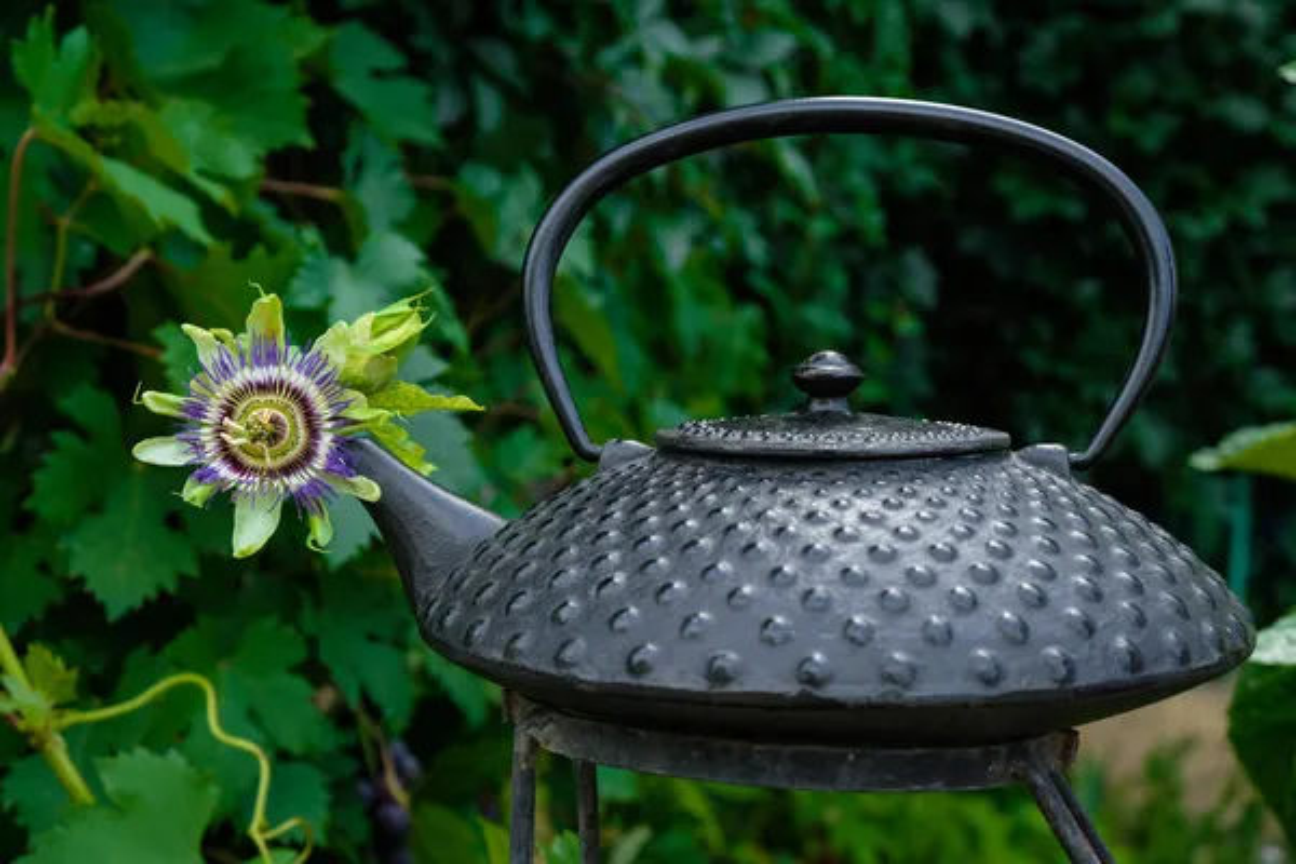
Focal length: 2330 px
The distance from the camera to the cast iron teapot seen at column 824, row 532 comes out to 60.0 centimeters.
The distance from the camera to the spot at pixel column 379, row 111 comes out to 97.4 centimeters.
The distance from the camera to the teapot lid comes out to 65.5 centimeters.
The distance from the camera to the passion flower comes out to 64.4 centimeters.
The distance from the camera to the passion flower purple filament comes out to 64.1 centimeters.
